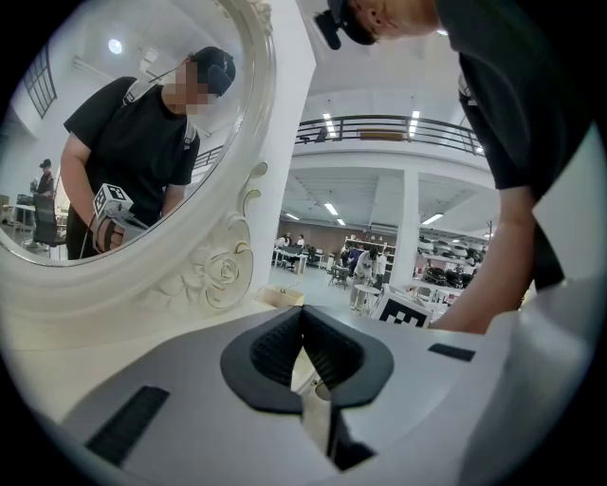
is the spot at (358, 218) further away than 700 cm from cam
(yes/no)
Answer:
no
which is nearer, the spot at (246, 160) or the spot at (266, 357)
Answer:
spot at (266, 357)
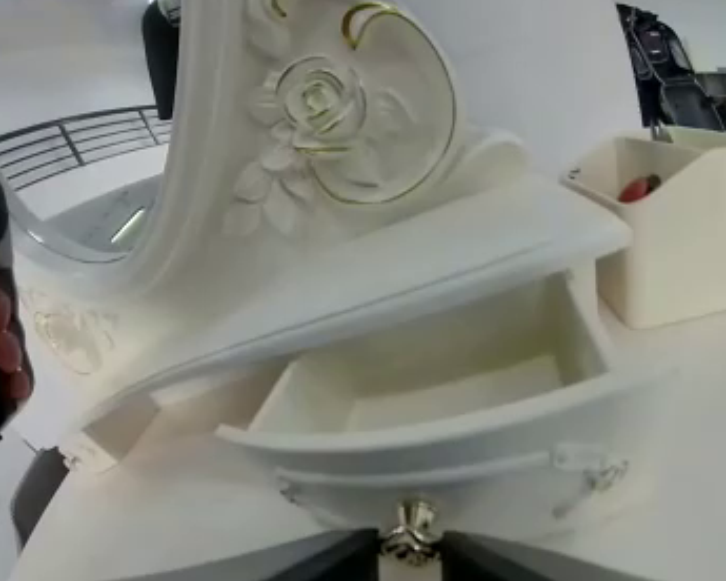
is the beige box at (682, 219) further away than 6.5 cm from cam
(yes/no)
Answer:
yes
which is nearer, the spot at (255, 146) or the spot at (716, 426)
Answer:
spot at (716, 426)
